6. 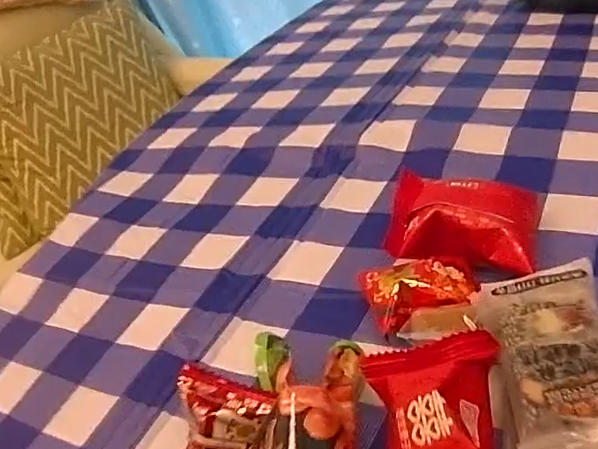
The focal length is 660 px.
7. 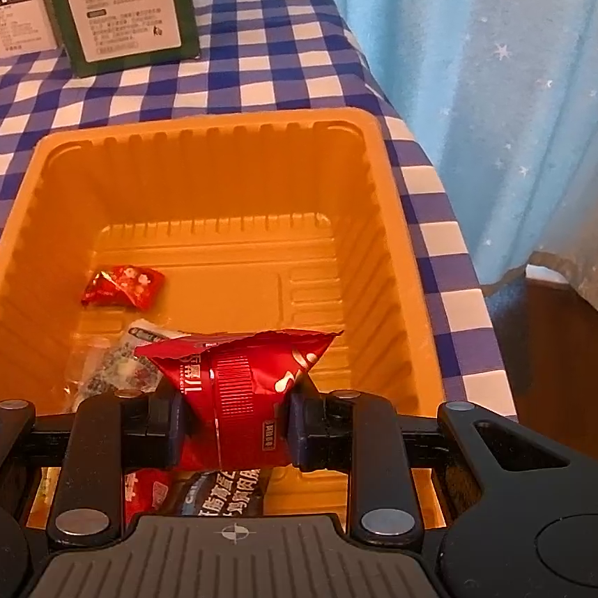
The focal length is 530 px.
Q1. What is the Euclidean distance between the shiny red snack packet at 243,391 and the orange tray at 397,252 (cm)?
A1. 14.9 cm.

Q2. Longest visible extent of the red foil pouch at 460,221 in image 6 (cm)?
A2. 6.2 cm.

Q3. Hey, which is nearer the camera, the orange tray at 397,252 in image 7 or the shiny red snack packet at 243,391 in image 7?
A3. The shiny red snack packet.

